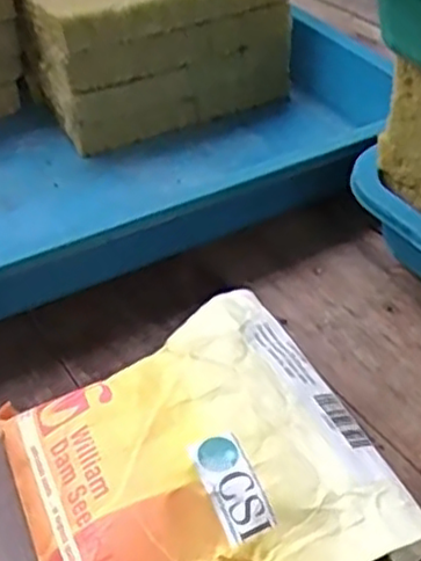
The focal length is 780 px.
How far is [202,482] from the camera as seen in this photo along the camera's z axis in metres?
0.260

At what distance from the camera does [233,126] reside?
0.491 meters

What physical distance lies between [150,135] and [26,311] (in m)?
0.165

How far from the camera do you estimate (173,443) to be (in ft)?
0.884

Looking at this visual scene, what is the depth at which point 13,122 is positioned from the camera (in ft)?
1.686

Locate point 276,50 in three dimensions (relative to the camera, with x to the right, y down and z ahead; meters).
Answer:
(0.042, -0.145, 0.493)

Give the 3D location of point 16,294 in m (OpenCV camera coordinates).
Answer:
(-0.088, 0.007, 0.354)

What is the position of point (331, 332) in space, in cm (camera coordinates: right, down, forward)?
(5.6, 2.4, 35.6)

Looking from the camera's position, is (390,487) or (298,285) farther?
(298,285)

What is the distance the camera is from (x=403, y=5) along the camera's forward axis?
0.960ft

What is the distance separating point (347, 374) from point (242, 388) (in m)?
0.068

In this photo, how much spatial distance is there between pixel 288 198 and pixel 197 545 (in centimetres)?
19.4

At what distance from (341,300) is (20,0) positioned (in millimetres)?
274

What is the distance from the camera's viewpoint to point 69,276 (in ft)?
1.186

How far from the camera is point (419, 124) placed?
32.8cm

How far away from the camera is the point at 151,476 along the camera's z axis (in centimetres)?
26.1

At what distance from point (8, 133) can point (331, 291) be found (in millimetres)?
249

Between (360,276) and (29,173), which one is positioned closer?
(360,276)

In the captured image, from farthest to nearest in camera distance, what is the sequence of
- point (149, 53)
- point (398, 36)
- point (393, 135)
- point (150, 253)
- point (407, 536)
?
1. point (149, 53)
2. point (150, 253)
3. point (393, 135)
4. point (398, 36)
5. point (407, 536)

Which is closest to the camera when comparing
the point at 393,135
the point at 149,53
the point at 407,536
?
the point at 407,536

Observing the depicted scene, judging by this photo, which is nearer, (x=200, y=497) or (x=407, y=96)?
(x=200, y=497)

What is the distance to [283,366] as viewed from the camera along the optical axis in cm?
30.1
